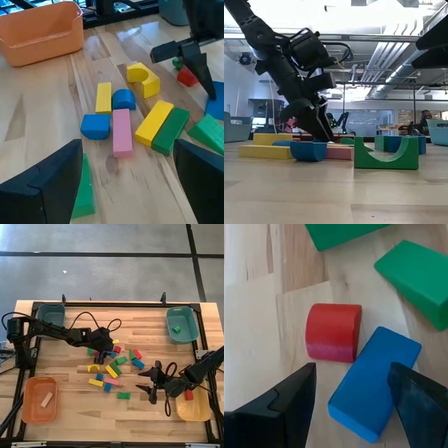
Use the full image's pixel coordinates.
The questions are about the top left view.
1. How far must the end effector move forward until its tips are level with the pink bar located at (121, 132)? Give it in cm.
15.0
